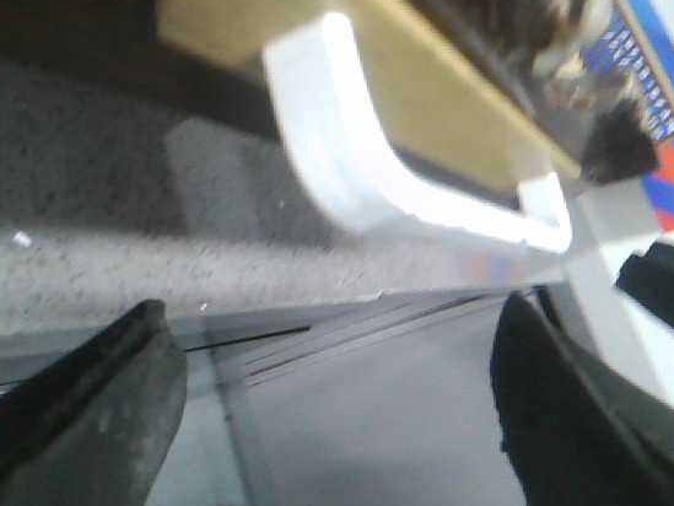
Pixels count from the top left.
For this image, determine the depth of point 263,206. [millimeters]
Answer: Close to 318 millimeters.
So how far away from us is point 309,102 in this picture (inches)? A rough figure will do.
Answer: Around 3 inches.
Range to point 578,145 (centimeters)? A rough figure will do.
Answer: 20 centimeters.
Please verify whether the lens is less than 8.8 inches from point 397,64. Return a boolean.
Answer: True
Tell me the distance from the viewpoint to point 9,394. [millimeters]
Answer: The camera is 81 millimeters from point 9,394.
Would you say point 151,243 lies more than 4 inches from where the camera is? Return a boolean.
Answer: True
